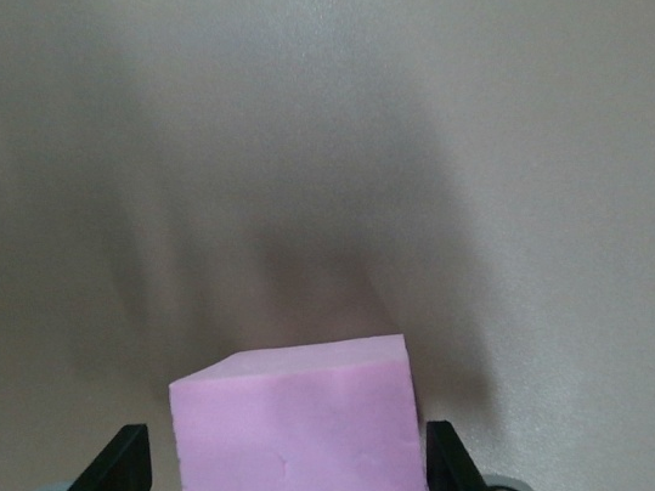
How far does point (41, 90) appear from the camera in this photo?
194mm

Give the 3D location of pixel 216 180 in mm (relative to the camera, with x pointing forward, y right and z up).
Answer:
(182, -43, 25)

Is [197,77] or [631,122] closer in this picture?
[631,122]

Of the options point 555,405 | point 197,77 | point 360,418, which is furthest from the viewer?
point 197,77

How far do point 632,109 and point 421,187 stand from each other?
0.256 ft

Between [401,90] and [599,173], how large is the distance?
0.250ft

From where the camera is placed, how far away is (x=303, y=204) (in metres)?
0.178

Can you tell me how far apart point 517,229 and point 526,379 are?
0.053m

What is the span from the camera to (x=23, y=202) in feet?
0.625

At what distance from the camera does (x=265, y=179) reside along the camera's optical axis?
18.0cm

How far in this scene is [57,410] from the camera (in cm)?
18.1

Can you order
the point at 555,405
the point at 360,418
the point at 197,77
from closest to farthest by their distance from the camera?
the point at 360,418 → the point at 555,405 → the point at 197,77

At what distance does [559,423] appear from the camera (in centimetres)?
16.0

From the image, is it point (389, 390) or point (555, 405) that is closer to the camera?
point (389, 390)

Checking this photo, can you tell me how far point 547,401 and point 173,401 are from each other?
0.125 metres

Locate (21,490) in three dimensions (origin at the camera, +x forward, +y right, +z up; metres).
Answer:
(0.180, -0.121, -0.097)

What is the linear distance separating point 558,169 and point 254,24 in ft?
0.417

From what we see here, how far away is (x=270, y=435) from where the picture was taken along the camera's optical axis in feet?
0.358

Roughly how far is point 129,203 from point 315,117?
0.081m

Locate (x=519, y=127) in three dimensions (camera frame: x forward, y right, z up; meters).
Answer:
(0.171, 0.069, 0.043)

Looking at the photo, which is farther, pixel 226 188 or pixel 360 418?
pixel 226 188

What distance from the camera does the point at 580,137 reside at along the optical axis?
0.552 ft

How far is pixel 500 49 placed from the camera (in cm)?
17.4
